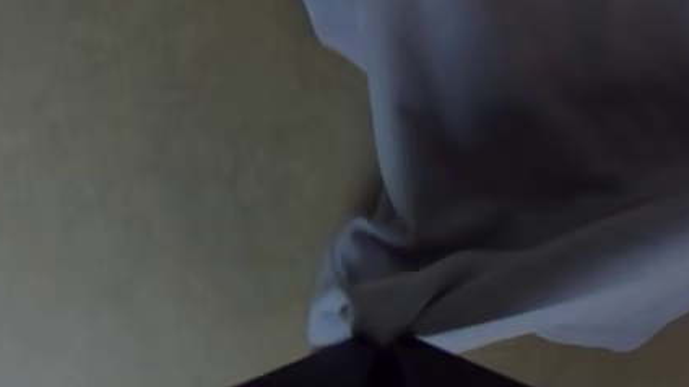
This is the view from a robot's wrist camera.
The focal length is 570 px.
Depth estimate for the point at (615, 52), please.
Maybe 8.3 inches.
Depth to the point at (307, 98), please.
About 8.1 inches.
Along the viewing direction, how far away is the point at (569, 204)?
Looks like 7.8 inches.
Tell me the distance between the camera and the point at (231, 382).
Close to 8.4 inches.
